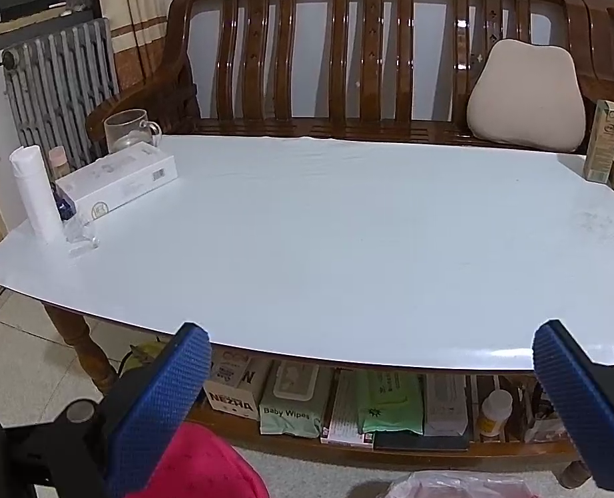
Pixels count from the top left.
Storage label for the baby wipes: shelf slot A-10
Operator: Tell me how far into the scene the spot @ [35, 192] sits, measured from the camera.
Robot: Its depth is about 0.481 metres.
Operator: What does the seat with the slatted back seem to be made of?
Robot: Dark, glossy wood
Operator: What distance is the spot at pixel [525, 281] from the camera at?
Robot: 0.391 metres.
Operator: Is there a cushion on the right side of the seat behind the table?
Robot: Yes, a beige one
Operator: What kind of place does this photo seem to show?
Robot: It seems to show a room indoors, with a radiator and a seat against the wall.
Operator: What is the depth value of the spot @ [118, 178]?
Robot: Maybe 0.577 metres.
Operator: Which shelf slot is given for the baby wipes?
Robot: The baby wipes go in shelf slot A-10.
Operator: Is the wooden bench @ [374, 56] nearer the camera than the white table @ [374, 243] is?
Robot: no
